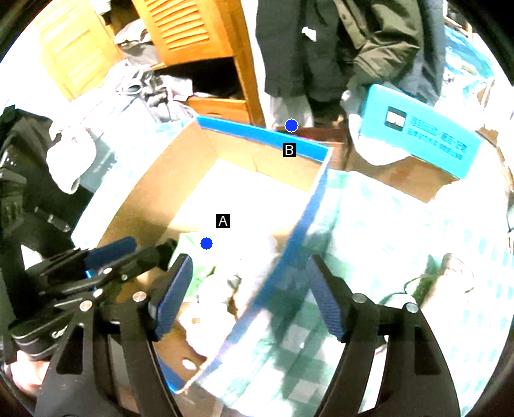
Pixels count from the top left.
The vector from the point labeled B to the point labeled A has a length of 62.7 centimeters.
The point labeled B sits 73.7 centimeters from the camera.
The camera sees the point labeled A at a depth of 30.0 centimeters.
